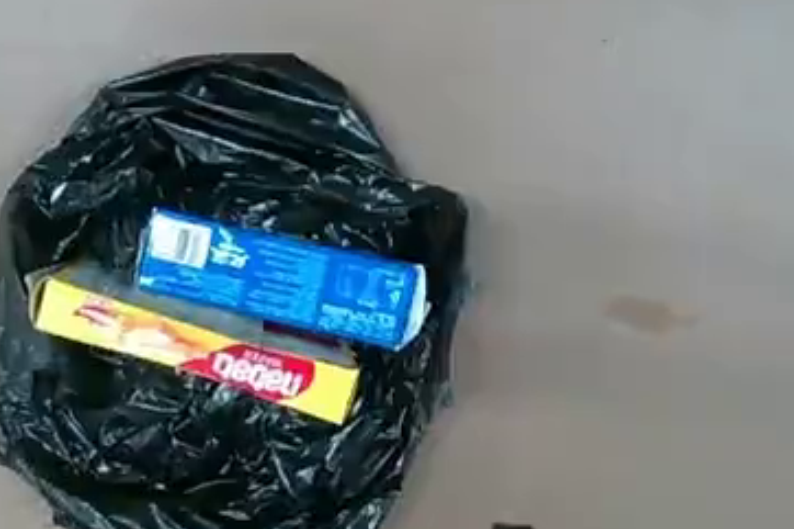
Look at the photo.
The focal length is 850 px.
Pulling the black bag at (209, 492) toward the side edge of the photo it's farthest from: left or right?
=> right
Want the black bag at (209, 492) farther from the image centre? Push it from which side, right or left?
=> right
